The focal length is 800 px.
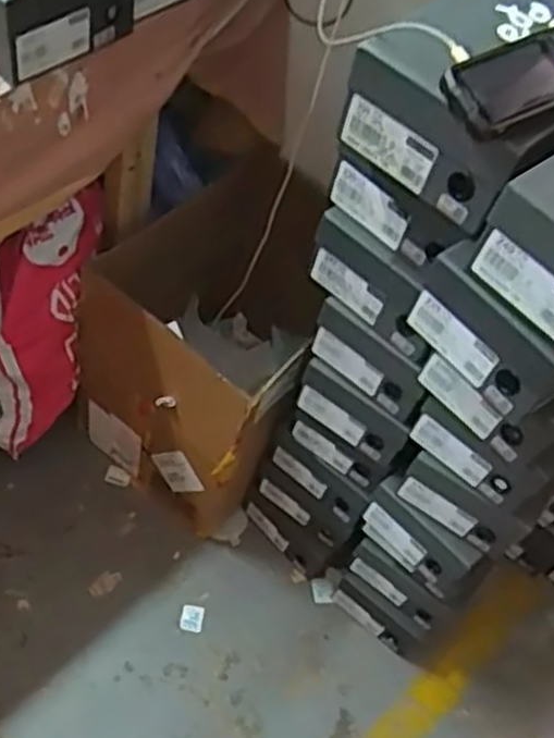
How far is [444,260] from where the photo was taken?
821 mm

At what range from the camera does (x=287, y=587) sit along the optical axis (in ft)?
4.473

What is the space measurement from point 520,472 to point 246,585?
572 millimetres

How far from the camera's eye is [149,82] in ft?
3.608

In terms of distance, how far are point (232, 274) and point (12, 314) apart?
48.6cm

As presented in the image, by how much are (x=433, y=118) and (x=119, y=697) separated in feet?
2.955

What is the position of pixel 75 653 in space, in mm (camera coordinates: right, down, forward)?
(-322, 456, 1207)

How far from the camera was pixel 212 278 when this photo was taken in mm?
1514

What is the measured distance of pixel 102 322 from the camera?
4.134ft

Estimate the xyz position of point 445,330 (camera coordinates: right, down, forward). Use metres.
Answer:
(0.157, -0.029, 0.838)

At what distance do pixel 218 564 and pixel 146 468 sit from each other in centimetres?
20.8

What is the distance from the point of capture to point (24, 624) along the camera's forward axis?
1221 mm

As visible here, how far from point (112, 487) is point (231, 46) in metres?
0.697

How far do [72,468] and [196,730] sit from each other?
50.1cm

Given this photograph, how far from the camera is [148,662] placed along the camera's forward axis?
4.037ft

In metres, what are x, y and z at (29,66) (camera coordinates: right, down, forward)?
(-0.281, -0.328, 0.952)

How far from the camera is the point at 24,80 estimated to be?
95.7cm

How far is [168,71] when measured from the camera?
44.13 inches

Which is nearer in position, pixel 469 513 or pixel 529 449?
pixel 529 449
